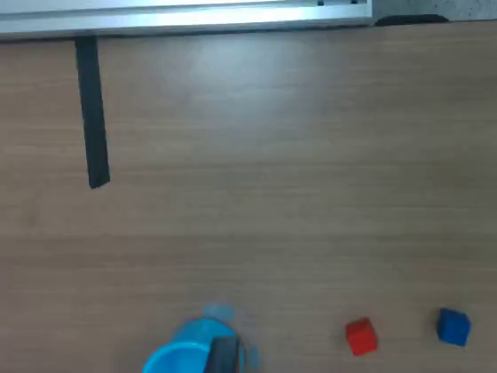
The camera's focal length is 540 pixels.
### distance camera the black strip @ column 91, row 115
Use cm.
57.7cm.

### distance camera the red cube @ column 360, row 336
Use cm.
55.9cm.

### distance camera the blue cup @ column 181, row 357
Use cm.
60.0cm.

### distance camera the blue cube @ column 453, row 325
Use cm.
54.8cm.

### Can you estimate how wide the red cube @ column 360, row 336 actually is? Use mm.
30mm.

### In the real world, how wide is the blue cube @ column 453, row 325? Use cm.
3.3cm.

